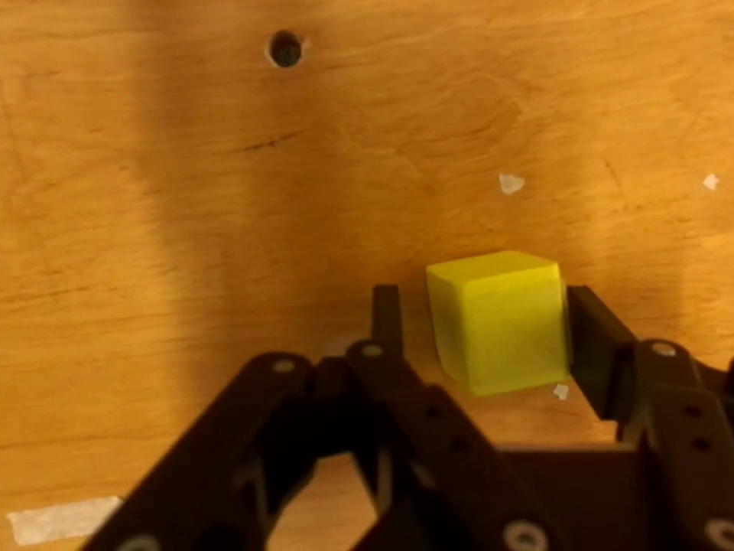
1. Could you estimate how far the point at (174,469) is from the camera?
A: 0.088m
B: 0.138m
A
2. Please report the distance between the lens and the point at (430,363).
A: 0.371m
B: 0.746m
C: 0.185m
C
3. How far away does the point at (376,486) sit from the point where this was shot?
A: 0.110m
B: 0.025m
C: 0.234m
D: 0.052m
A
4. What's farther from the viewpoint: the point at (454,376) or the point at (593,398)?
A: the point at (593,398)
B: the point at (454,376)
B
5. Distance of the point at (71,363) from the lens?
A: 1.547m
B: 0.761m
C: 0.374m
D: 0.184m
D
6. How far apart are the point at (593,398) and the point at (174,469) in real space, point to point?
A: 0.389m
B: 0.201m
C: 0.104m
C
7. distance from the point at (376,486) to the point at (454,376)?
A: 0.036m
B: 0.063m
B
